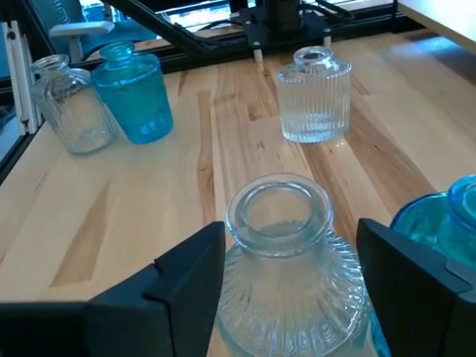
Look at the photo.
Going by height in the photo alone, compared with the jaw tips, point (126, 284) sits lower.
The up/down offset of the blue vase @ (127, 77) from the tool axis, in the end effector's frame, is 0.04 m up.
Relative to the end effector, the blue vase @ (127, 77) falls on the left.
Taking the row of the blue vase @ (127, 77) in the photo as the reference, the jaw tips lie below it.
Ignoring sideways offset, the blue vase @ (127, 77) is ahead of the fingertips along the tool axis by 0.23 m.
